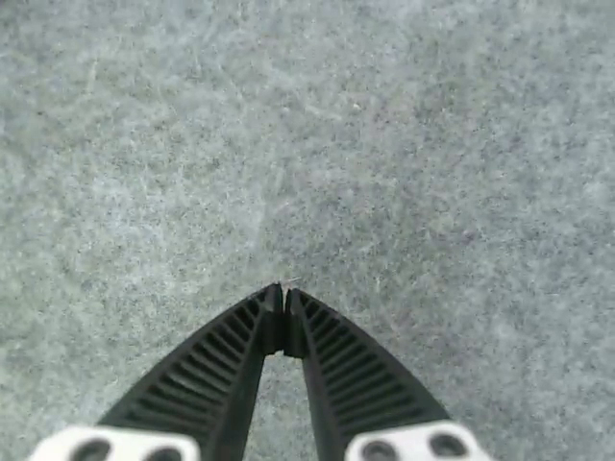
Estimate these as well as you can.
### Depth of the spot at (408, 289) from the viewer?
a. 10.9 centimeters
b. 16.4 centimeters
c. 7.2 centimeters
b. 16.4 centimeters

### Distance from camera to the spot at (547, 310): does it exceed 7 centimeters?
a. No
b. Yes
b. Yes

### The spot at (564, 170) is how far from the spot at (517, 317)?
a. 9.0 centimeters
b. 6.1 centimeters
b. 6.1 centimeters

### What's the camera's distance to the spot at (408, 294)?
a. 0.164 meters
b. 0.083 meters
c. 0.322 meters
a. 0.164 meters

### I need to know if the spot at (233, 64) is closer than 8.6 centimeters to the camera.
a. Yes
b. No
b. No

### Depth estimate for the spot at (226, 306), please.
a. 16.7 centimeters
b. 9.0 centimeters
a. 16.7 centimeters

